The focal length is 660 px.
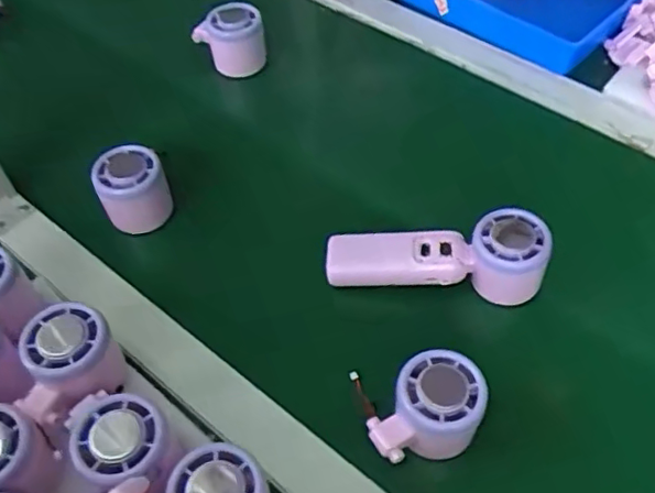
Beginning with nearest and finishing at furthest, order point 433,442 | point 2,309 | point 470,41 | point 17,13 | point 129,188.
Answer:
point 433,442 → point 2,309 → point 129,188 → point 470,41 → point 17,13

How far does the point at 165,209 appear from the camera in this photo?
0.563 m

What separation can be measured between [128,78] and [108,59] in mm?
36

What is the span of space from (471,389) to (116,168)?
1.110 feet

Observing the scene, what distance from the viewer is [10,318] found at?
475mm

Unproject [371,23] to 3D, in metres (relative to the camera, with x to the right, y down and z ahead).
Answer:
(0.050, -0.254, 0.755)

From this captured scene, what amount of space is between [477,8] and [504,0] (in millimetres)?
67

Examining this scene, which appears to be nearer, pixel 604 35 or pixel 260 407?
pixel 260 407

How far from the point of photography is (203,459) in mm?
379

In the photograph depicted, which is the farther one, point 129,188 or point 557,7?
point 557,7

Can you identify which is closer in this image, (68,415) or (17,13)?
(68,415)

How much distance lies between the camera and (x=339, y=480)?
44.3 cm

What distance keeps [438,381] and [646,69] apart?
42.5cm

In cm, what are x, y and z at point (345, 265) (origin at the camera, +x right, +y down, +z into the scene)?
(1.4, 1.5, 51.2)

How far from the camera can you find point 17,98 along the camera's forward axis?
32.41 inches

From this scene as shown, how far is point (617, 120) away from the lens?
0.632 m

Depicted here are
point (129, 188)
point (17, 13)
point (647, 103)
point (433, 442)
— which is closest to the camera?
point (433, 442)

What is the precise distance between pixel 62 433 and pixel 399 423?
8.48 inches

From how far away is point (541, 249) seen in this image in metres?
0.478

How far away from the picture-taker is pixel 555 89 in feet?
2.204

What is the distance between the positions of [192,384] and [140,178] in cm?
17.4

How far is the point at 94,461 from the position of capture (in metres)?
0.386

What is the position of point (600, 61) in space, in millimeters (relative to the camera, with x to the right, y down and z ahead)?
(288, -196, 699)
